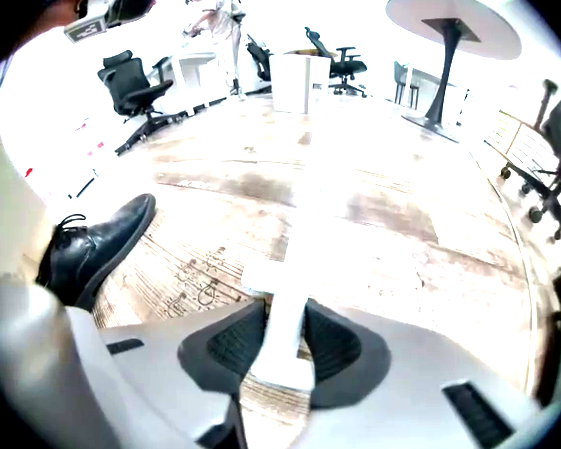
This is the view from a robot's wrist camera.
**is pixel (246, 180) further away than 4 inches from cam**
Yep.

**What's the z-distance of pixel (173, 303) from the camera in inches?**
4.5

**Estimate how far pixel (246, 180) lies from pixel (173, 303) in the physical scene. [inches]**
7.6

